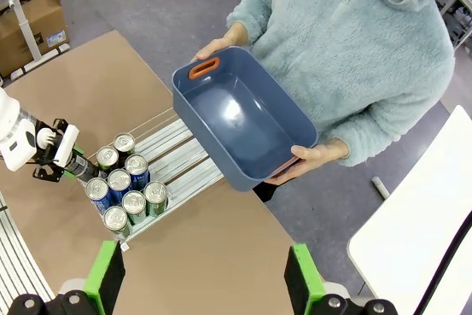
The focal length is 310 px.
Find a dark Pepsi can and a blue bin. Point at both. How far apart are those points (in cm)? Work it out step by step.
Dark Pepsi can: pixel (119, 180), depth: about 66.0 cm
Blue bin: pixel (240, 114), depth: about 69.4 cm
Gap in the image plane: about 30.8 cm
Depth gap = 69.4 - 66.0 = 3.4 cm
Straight-line distance = sqrt(gap in the image plane^2 + depth gap^2) = sqrt(30.8^2 + 3.4^2) = 31.0 cm
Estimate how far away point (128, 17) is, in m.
2.216
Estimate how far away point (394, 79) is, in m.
0.505
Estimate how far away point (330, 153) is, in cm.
61.6
